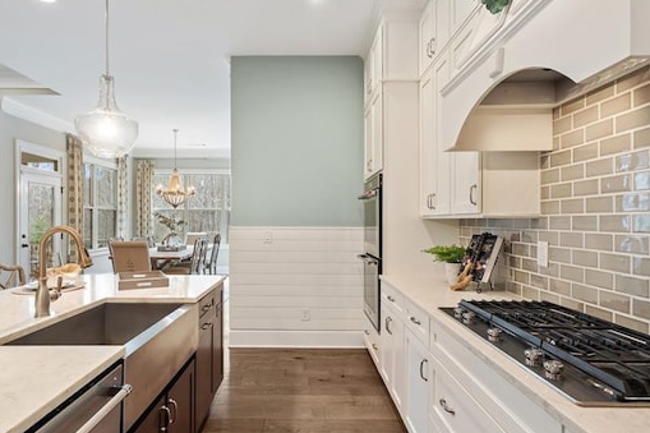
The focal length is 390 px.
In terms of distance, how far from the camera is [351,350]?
3.72 meters

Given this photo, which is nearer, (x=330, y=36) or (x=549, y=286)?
(x=549, y=286)

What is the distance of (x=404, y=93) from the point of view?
2.99 metres

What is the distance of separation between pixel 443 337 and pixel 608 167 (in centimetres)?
88

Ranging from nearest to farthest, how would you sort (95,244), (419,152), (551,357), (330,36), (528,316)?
(551,357), (528,316), (419,152), (330,36), (95,244)

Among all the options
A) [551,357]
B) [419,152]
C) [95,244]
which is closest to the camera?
[551,357]

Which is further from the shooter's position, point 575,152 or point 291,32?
point 291,32

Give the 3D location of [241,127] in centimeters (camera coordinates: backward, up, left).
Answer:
(-384, 89, 84)

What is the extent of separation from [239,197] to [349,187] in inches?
43.4

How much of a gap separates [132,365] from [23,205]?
551cm

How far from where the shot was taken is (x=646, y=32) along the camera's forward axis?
849 mm

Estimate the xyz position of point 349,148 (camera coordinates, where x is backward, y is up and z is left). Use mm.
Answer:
(-3897, 672, -230)

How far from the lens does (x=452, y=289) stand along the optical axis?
7.31 ft

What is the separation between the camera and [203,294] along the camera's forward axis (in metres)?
2.09

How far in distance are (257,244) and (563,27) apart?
313 centimetres

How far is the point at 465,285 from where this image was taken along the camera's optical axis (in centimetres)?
221

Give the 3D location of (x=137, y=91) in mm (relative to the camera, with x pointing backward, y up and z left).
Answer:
(-4865, 1609, 2428)

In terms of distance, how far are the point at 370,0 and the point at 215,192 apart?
22.1 ft

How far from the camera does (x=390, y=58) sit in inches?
119

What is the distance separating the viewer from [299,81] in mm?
3893

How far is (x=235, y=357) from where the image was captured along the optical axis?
3.45m

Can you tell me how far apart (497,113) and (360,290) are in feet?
7.72

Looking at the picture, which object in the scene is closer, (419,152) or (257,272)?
(419,152)
